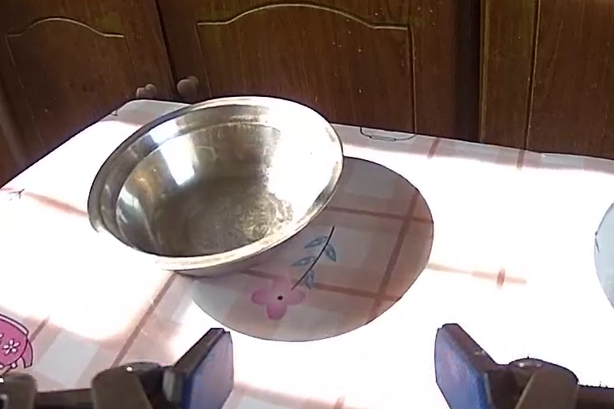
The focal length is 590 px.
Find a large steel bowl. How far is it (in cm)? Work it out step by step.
Location: (217, 182)
Endpoints: (126, 245), (317, 113)
Size in the image = √((317 − 126)² + (245 − 113)²) = 232 px
True size ≈ 15.6 cm
Distance = focal length × true size ÷ size in the image = 590 × 15.6 ÷ 232 = 39.7 cm
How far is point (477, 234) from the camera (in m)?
0.37
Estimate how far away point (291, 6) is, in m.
0.63
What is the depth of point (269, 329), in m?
0.33
